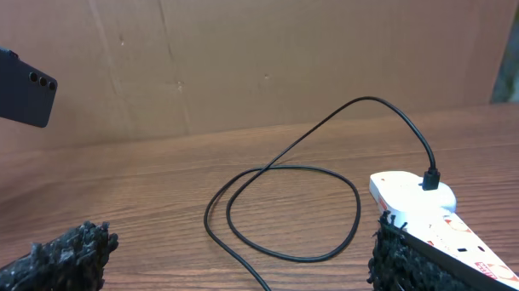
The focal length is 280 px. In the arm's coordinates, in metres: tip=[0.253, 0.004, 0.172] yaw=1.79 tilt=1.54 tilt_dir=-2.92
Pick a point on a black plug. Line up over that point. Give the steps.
Black plug: pixel (430, 180)
Spot straight below the gripper: below the picture
Gap right in the picture ≈ 0.178 m
Gap up in the picture ≈ 0.164 m
Picture right, in the arm's axes = (cos(yaw), sin(yaw)) = (cos(1.79), sin(1.79)) = (-0.217, 0.976)
Picture up, in the arm's axes = (-sin(yaw), cos(yaw)) = (-0.976, -0.217)
Move = gap right × picture right + gap up × picture up = 0.178 × (-0.217, 0.976) + 0.164 × (-0.976, -0.217) = (-0.199, 0.138) m
Goal = tip + move = (0.253, 0.004) + (-0.199, 0.138) = (0.054, 0.142) m
Distance to move = √((-0.199)² + 0.138²) = 0.242 m
Already lined up (within 0.02 m)? 0.242 ≥ 0.02, so no
